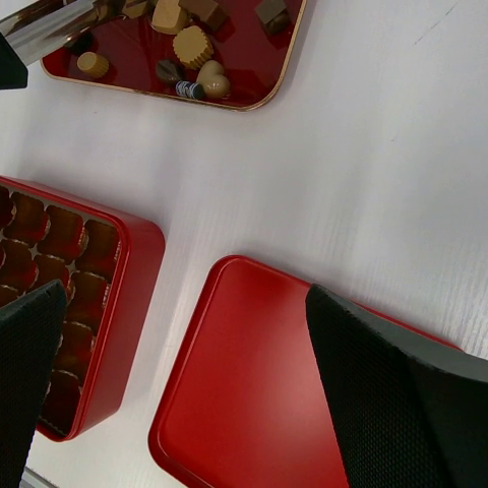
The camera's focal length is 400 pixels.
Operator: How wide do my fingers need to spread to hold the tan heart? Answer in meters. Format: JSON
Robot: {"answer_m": 0.019}
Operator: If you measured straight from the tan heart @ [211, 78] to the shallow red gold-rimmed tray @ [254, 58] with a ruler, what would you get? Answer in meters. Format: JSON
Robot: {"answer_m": 0.036}
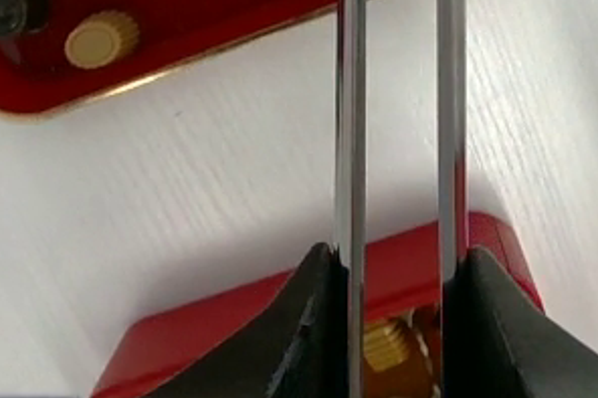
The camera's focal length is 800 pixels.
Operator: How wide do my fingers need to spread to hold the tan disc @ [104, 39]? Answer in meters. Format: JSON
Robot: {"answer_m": 0.018}
